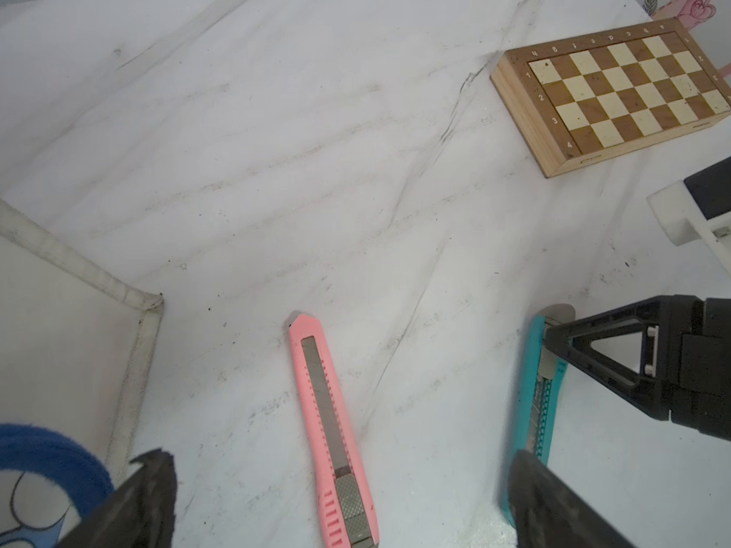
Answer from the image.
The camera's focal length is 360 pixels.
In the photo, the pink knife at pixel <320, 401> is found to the left of the gripper.
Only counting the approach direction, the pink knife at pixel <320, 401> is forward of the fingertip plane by 11.8 centimetres.
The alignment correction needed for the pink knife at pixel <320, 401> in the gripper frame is 1.6 centimetres to the left and 9.7 centimetres down.
